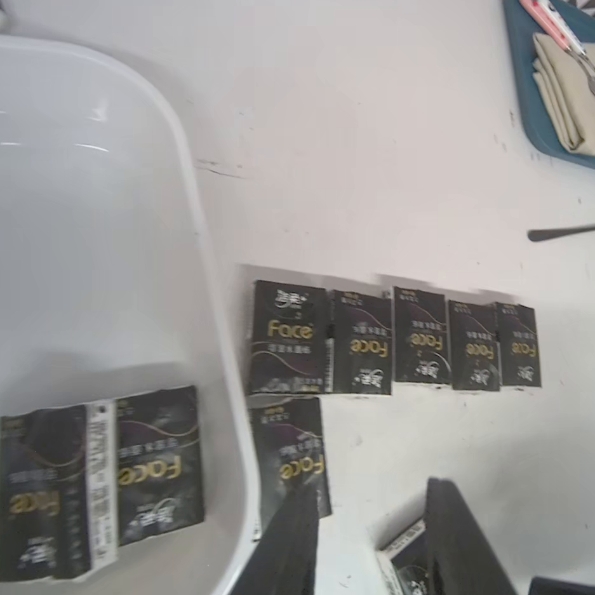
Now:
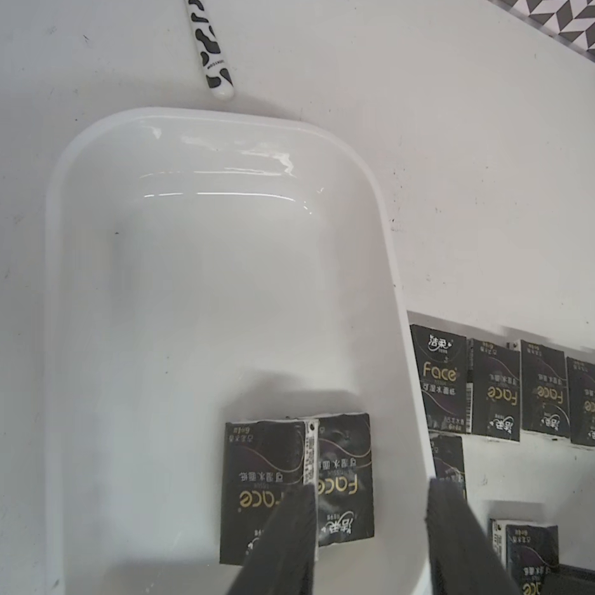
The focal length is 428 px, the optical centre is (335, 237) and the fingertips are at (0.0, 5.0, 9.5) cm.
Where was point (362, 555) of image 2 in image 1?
[190, 546]
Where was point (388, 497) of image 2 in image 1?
[220, 476]
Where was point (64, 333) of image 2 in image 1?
out of view
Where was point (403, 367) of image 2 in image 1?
[214, 333]
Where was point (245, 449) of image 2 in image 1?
[15, 445]
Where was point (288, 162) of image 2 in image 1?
[67, 99]
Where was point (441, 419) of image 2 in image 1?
[291, 381]
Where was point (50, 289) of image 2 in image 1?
out of view
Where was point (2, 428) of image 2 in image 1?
out of view
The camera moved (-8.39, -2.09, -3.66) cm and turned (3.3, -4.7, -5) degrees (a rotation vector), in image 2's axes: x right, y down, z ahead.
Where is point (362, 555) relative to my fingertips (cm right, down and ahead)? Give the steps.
Match in image 1: (190, 546)
Lens distortion: small
With the camera's turn undone = (190, 546) rotated by (-3.3, 4.7, 5) degrees = (195, 563)
Disparity in x = 195 - 362 = -167 px
Pixels from centre = 195 - 335 = -140 px
Depth = (focal length · move right - pixels from centre · move ahead) / disparity = (428 · (-8.39) - (-140) · (-3.66)) / (-167) = (-3590.92 - 512.4) / (-167) = -4103.32 / (-167) = 24.6 cm
Right of the camera ≈ 1.5 cm
Down from the camera ≈ 17.1 cm
From the fingertips = (right, down, depth) - fingertips = (1.5, 17.1, 24.6) - (0.0, 5.0, 9.5) = (1.5, 12.1, 15.1) cm
Between the fingers? no
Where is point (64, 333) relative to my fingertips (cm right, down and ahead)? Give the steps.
Match in image 1: out of view, so can't triangulate
Estimated depth ≈ 17.8 cm
Right of the camera ≈ -11.4 cm
Down from the camera ≈ 3.7 cm
From the fingertips = (right, down, depth) - fingertips = (-11.4, 3.7, 17.8) - (0.0, 5.0, 9.5) = (-11.4, -1.3, 8.3) cm
Between the fingers? no
